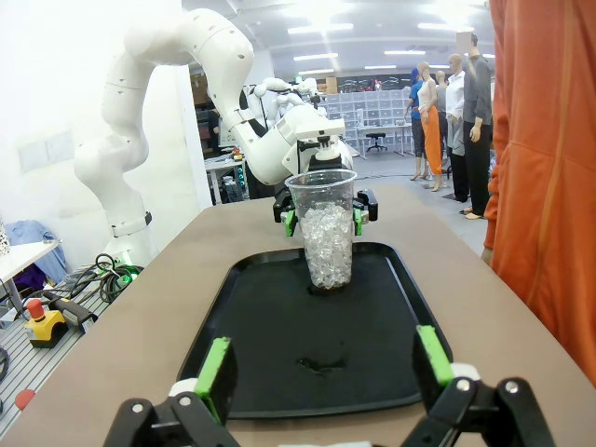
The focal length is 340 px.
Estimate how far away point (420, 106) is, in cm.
377.0
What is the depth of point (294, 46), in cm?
473.1
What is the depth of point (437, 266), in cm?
42.7
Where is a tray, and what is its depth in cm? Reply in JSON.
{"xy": [318, 354], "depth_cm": 31.4}
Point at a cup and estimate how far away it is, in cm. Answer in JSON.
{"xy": [321, 193], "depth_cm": 39.2}
